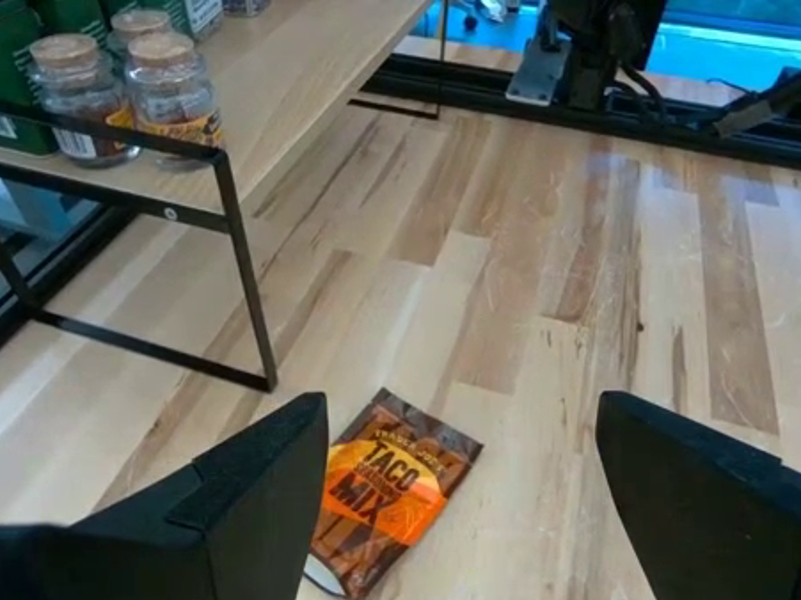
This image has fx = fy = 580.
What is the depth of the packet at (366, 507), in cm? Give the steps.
True span ≈ 12.5 cm
Opposite edges: (316, 583), (428, 416)
Span in pixels = √((428 − 316)² + (583 − 416)²) = 201 px
Depth = focal length × true span ÷ span in pixels = 580 × 12.5 ÷ 201 = 36.1 cm
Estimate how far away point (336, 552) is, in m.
0.297
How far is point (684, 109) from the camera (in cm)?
66.1
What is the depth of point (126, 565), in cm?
4.6
